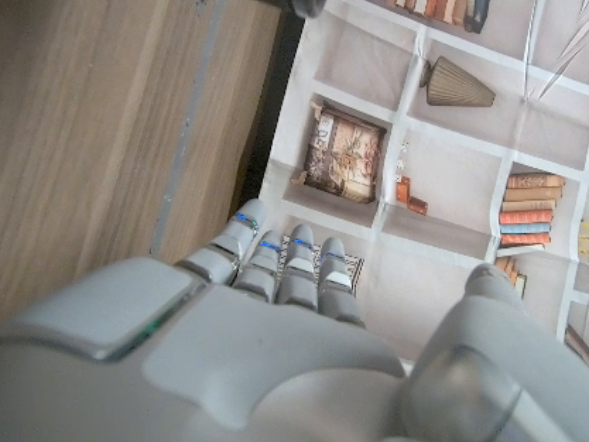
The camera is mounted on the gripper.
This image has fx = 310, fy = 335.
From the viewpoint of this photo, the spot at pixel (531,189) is 19.3 in away.
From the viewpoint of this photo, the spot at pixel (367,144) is 19.9 in away.
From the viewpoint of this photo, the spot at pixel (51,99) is 6.3 in away.
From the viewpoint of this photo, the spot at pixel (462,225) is 19.0 in away.
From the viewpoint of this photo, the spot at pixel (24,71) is 5.7 in away.
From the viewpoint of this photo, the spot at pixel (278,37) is 21.3 in away.
